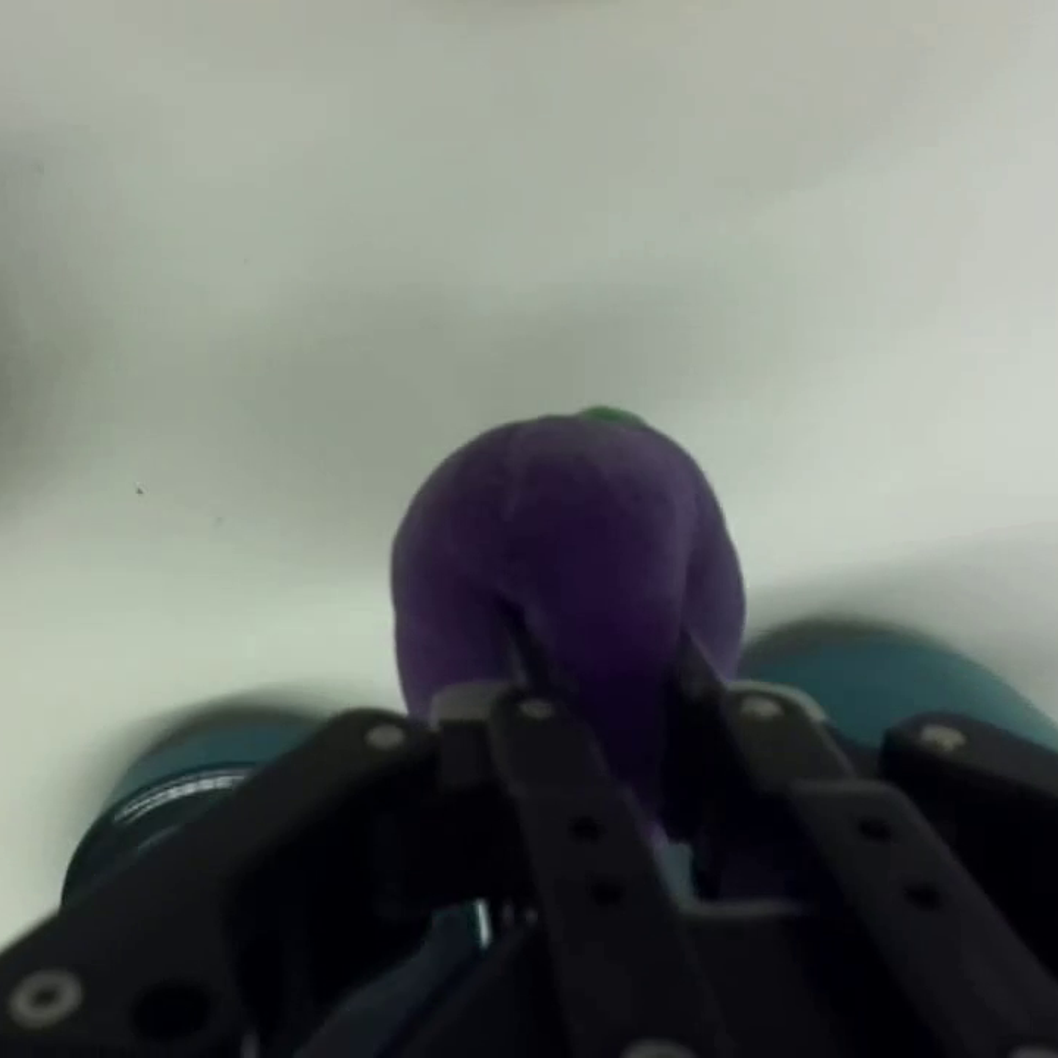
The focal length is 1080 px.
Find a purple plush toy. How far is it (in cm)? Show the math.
Position in the image: (566, 526)
Endpoints: (404, 520), (737, 648)
Size in pixels = √((737 − 404)² + (648 − 520)²) = 357 px
Physical size ≈ 5.3 cm
Depth = focal length × physical size / size in pixels = 1080 × 5.3 / 357 = 16.0 cm
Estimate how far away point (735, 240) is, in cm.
24.8
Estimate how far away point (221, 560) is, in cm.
27.9
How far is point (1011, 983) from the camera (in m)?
0.08
